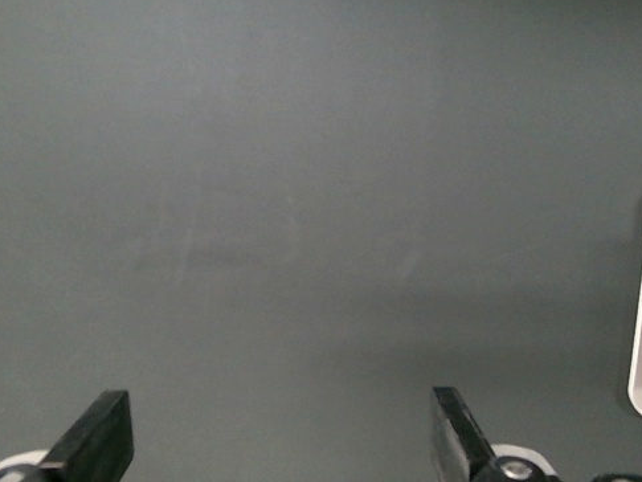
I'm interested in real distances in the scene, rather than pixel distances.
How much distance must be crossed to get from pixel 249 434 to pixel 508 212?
387 millimetres

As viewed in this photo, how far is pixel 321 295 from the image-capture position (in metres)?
0.572

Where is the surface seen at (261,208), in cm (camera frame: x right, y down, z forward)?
(-6.5, -3.5, 55.7)

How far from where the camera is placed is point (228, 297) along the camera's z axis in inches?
22.76

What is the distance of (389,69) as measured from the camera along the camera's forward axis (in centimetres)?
52.6

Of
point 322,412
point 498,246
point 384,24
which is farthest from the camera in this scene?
point 322,412

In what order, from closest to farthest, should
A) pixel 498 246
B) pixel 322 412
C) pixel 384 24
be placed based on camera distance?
pixel 384 24, pixel 498 246, pixel 322 412

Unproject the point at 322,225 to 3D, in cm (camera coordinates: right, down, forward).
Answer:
(0.1, -1.7, 55.7)

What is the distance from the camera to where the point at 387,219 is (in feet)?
1.813

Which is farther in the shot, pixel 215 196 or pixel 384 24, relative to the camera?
pixel 215 196

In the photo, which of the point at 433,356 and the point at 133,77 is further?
the point at 433,356

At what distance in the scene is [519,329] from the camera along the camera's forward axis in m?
0.566

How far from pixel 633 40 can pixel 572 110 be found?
89 mm

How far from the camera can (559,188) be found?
21.26 inches

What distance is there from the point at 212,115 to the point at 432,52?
239mm

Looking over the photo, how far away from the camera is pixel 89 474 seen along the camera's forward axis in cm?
12.3

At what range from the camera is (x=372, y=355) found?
58.0cm

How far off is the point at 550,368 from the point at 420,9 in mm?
409

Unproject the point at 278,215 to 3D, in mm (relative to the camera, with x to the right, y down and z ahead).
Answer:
(-46, -28, 558)

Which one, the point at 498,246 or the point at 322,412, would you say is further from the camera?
the point at 322,412

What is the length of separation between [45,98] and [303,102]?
0.923ft

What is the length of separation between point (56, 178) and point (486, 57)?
0.480m

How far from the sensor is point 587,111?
526mm
